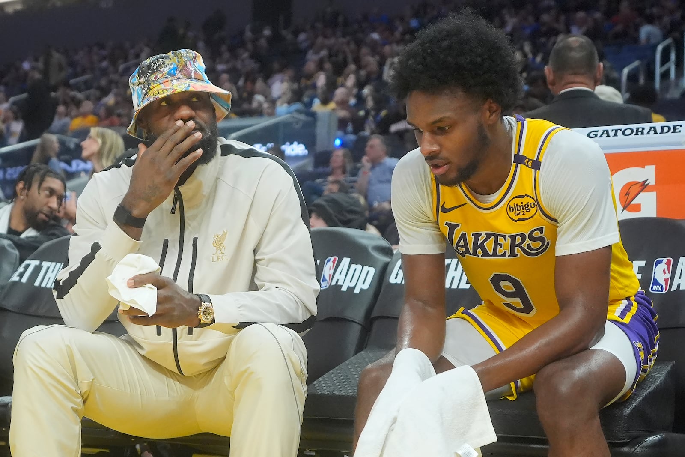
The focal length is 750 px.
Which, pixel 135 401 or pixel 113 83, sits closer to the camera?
pixel 135 401

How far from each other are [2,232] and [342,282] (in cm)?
234

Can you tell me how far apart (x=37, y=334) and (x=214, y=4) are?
8.07 metres

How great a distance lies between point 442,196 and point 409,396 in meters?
0.63

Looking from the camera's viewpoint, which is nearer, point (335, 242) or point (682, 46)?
point (335, 242)

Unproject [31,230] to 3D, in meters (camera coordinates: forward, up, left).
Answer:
(4.32, -0.01, 1.79)

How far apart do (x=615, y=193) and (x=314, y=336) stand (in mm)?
1263

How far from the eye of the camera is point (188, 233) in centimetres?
226

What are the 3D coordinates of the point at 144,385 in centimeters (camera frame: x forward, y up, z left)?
(213, -45, 56)

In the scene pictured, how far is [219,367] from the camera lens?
7.06 feet

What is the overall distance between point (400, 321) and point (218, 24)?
8.02 m

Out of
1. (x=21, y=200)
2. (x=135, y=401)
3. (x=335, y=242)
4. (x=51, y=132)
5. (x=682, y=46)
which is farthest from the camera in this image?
(x=51, y=132)

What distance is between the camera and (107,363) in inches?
82.0

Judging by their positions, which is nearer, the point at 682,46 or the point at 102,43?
the point at 682,46

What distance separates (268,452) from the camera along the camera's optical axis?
1808mm

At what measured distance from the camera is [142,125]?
92.3 inches

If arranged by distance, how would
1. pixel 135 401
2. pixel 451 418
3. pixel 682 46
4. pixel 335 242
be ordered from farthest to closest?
pixel 682 46
pixel 335 242
pixel 135 401
pixel 451 418

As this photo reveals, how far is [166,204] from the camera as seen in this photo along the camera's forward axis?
2.32m

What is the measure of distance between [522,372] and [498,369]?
0.20 feet

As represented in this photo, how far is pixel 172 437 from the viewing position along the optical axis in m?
2.26

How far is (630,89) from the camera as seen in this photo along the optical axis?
6.30 m

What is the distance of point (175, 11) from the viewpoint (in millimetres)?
9625

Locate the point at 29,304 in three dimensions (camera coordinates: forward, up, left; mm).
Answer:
(3240, -328, 1354)
